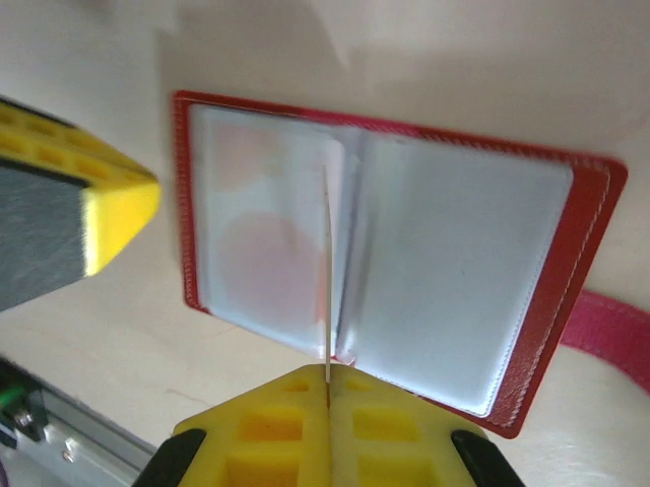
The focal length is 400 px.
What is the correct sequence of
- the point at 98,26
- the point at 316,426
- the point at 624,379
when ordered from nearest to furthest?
the point at 316,426 < the point at 624,379 < the point at 98,26

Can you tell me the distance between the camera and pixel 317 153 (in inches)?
5.33

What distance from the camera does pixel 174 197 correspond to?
0.609 ft

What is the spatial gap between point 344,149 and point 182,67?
8.0cm

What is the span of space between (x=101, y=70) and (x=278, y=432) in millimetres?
181

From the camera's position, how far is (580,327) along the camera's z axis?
126 millimetres

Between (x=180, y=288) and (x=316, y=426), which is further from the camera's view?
(x=180, y=288)

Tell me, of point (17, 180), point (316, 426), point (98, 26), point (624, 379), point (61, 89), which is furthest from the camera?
point (61, 89)

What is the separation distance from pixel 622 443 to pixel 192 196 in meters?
0.186

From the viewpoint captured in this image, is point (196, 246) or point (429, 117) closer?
point (429, 117)

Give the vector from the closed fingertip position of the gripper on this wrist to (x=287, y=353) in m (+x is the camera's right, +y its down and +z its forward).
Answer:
(-0.018, 0.019, 0.097)

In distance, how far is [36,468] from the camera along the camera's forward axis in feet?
1.299

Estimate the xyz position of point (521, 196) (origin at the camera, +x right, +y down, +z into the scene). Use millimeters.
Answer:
(59, -14, 118)

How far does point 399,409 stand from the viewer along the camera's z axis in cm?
7.0

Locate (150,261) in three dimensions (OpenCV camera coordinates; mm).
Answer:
(-91, 9, 211)

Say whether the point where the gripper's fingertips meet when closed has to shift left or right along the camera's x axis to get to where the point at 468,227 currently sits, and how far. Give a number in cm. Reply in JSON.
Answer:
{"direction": "right", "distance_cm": 4.4}

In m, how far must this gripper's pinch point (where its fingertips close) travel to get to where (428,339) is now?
0.061

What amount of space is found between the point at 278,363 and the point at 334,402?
0.428 feet

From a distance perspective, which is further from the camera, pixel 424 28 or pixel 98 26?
pixel 98 26

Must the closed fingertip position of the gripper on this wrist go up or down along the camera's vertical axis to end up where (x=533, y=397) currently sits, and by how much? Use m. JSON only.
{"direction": "down", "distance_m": 0.021}

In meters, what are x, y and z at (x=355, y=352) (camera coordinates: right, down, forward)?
(0.013, 0.043, 0.158)

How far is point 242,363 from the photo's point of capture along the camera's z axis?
0.684ft

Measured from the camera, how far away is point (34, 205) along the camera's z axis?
0.369ft

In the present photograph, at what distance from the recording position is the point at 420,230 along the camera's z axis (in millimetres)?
131

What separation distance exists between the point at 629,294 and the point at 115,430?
335mm

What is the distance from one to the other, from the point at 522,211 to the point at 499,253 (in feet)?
0.048

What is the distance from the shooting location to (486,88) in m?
0.116
